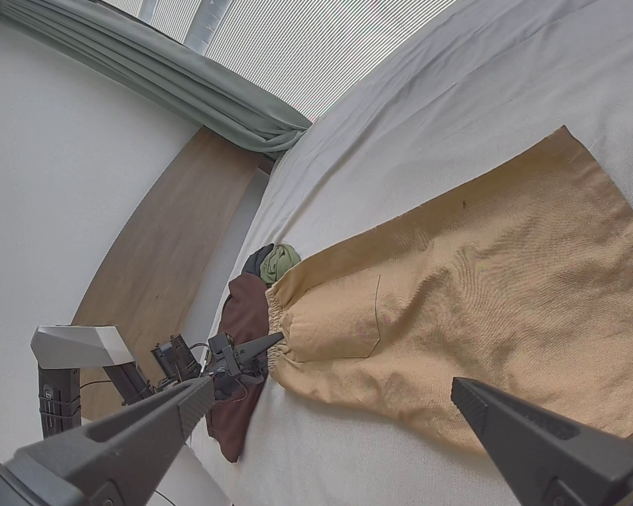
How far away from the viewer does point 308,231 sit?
0.599 metres

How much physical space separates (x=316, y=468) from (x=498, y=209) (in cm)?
36.2

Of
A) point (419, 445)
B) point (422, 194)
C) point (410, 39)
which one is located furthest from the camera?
point (410, 39)

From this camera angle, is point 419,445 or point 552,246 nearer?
point 552,246

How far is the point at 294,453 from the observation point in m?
0.296

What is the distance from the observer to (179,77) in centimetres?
104.5

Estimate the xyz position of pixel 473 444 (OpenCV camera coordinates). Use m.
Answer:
(0.108, 0.135, 0.132)

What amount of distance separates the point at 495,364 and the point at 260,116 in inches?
55.43

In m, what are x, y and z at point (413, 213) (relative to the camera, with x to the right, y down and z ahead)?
(0.116, -0.047, 0.290)

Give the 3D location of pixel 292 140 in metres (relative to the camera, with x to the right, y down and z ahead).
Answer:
(-0.133, -0.602, 1.299)

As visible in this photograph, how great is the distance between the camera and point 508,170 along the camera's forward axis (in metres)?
0.209

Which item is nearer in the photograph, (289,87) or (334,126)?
(334,126)

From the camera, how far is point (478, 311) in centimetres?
19.5

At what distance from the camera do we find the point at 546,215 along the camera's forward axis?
17.1cm

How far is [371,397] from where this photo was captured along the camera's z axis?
0.233m

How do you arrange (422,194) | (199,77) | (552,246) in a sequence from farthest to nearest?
(199,77)
(422,194)
(552,246)

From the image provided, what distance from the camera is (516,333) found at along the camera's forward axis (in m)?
0.165

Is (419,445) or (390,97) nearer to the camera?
(419,445)

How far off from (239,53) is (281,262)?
116.6 centimetres

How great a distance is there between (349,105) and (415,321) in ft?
3.021

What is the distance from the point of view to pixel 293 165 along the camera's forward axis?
1078 mm

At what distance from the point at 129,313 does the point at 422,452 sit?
3.329 ft

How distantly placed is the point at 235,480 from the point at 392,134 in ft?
2.470
